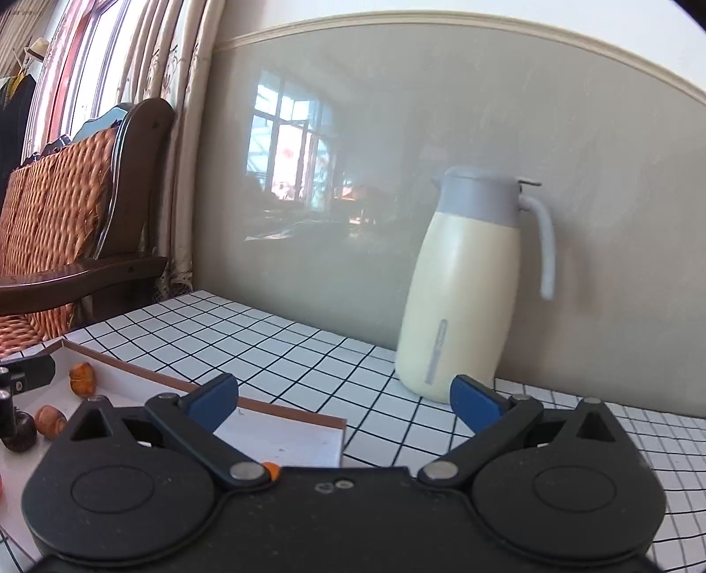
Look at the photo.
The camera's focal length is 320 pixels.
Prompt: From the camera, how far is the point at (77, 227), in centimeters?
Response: 50.3 centimeters

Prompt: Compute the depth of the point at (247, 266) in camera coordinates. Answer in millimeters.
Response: 619 millimeters

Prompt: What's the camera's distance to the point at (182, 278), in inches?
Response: 25.6 inches

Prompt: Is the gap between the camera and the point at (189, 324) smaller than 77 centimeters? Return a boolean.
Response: true

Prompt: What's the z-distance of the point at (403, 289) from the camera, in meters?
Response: 0.507 meters

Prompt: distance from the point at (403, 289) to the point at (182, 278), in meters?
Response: 0.466 meters

